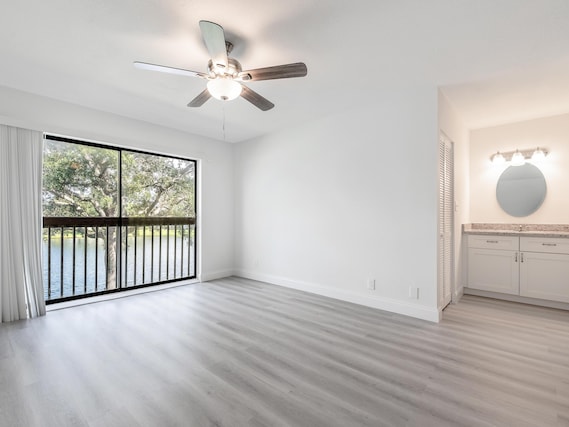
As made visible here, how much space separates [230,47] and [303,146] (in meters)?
2.12

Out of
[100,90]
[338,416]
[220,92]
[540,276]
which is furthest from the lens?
[540,276]

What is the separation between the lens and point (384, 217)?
343 cm

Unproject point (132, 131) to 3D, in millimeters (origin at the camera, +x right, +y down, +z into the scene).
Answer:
(-2136, -1151, 3903)

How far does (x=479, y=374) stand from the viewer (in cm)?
204

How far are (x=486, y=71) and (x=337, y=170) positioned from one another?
5.85 feet

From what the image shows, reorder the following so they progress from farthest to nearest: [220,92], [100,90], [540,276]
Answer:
1. [540,276]
2. [100,90]
3. [220,92]

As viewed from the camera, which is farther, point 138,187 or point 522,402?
point 138,187

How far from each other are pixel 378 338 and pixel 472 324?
115 cm

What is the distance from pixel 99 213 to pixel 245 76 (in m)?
2.91

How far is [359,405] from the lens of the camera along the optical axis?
1.68 m

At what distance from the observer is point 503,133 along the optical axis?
428 cm

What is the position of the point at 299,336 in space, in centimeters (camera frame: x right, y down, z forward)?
(13, 113, 262)

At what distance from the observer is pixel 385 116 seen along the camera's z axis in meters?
3.41

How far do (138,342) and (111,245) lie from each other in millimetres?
2042

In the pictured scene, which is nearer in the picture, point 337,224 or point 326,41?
point 326,41

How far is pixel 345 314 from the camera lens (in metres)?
3.21

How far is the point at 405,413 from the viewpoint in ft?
5.30

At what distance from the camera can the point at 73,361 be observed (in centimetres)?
209

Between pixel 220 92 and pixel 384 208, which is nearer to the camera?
pixel 220 92

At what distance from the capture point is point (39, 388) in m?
1.75

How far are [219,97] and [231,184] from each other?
3057 millimetres

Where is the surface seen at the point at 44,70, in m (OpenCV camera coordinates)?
(-2.29, -1.36, 2.61)
